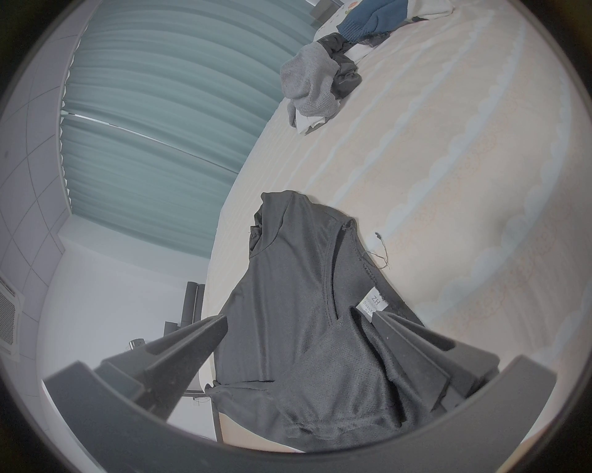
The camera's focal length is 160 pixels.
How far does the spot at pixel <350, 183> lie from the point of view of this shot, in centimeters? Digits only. 18.4
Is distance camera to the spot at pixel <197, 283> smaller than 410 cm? Yes.
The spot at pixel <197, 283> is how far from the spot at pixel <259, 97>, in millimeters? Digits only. 2457
